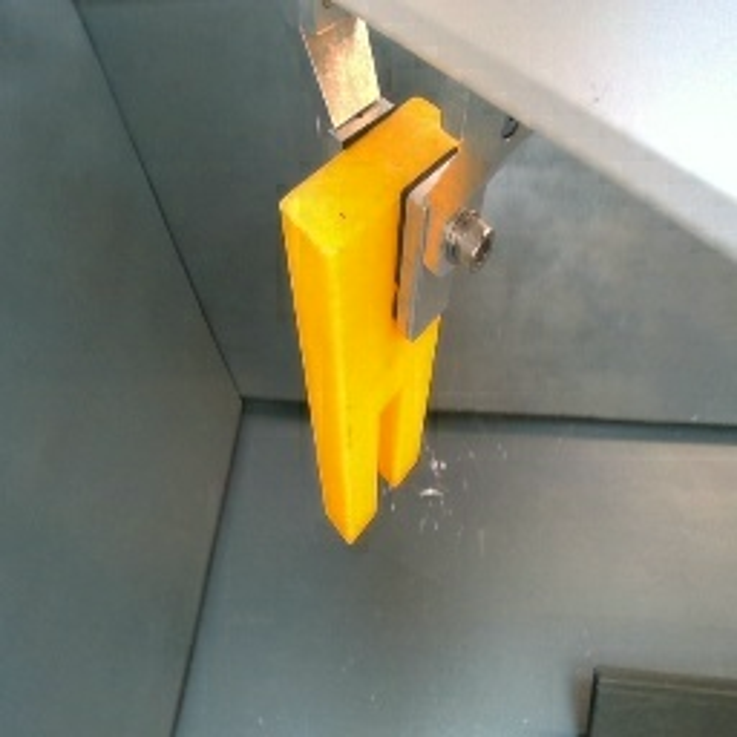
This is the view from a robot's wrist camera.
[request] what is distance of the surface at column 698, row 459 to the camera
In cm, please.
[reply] 28.7cm
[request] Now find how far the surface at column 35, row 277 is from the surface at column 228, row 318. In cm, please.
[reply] 10.9cm
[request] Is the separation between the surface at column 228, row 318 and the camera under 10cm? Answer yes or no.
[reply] no
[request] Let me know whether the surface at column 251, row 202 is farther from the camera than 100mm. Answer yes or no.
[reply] yes
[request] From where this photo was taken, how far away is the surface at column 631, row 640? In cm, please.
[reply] 24.2cm
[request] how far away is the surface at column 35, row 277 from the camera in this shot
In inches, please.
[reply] 9.2in
